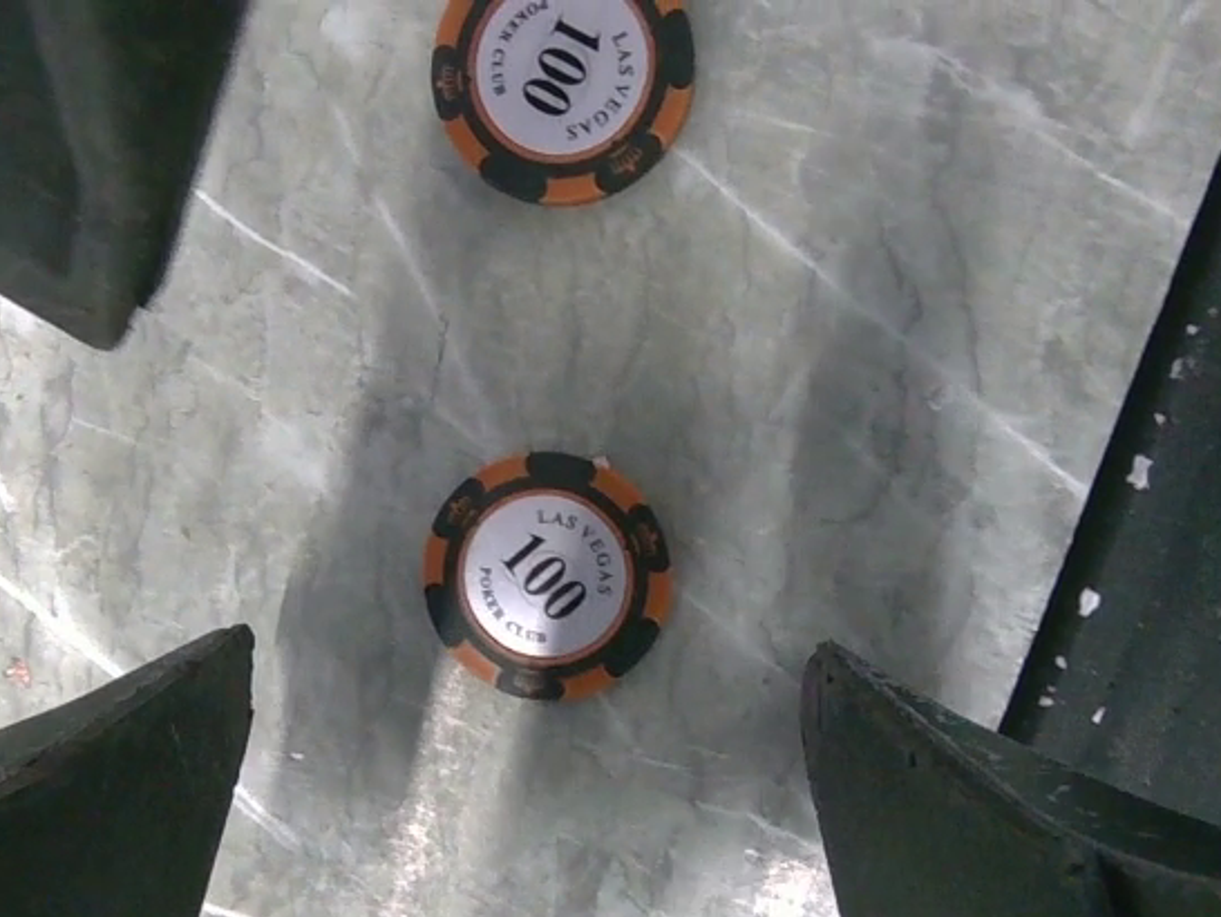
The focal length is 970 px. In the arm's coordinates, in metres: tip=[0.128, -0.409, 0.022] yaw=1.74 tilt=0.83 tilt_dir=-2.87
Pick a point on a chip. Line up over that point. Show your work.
Chip: pixel (562, 72)
Spot straight below the gripper: (531, 647)
Gap right in the picture ≈ 0.004 m
Gap up in the picture ≈ 0.089 m
Picture right, in the arm's axes = (cos(yaw), sin(yaw)) = (cos(1.74), sin(1.74)) = (-0.168, 0.986)
Picture up, in the arm's axes = (-sin(yaw), cos(yaw)) = (-0.986, -0.168)
Move = gap right × picture right + gap up × picture up = 0.004 × (-0.168, 0.986) + 0.089 × (-0.986, -0.168) = (-0.088, -0.011) m
Goal = tip + move = (0.128, -0.409) + (-0.088, -0.011) = (0.040, -0.420) m
Length of the move = √((-0.088)² + (-0.011)²) = 0.089 m
Already lined up (within 0.02 m)? 0.089 ≥ 0.02, so no
